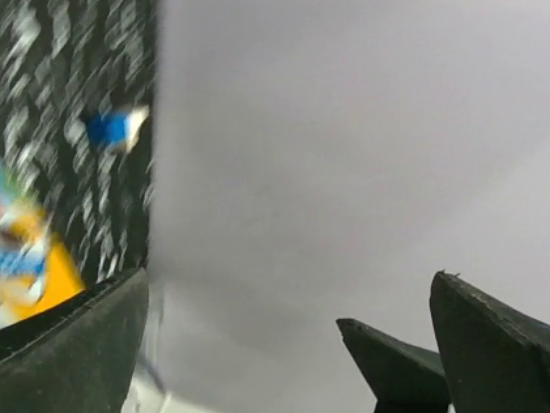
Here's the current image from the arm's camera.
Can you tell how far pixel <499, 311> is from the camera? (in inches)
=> About 4.1 in.
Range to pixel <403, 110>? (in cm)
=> Looks like 72.1 cm.
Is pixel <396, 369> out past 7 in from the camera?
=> yes
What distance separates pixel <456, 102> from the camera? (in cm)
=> I'd estimate 68.8 cm.
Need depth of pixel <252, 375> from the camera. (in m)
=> It's about 0.876 m away.
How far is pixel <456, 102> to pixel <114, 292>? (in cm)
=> Around 65.4 cm.
